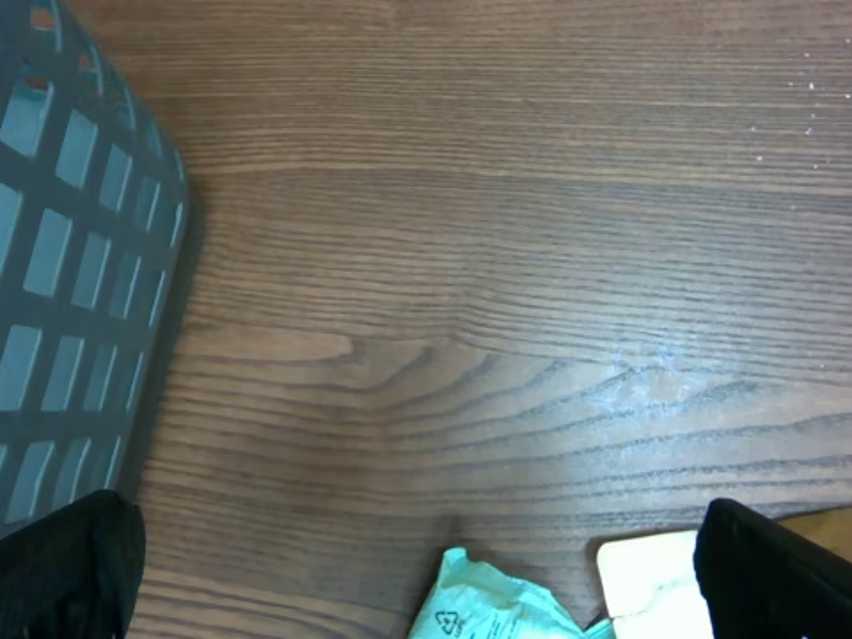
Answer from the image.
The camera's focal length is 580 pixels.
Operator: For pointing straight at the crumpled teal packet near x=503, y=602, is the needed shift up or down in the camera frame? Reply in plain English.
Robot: The gripper should go down.
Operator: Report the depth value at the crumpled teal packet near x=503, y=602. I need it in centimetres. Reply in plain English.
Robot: Somewhere near 23.6 cm.
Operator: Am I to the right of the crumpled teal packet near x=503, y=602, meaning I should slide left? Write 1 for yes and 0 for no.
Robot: 0
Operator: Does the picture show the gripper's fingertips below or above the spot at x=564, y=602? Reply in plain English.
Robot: The gripper's fingertips appear above the spot at x=564, y=602 in the picture.
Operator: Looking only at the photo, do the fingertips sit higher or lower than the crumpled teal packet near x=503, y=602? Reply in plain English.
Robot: In the photo, the fingertips appear higher than the crumpled teal packet near x=503, y=602.
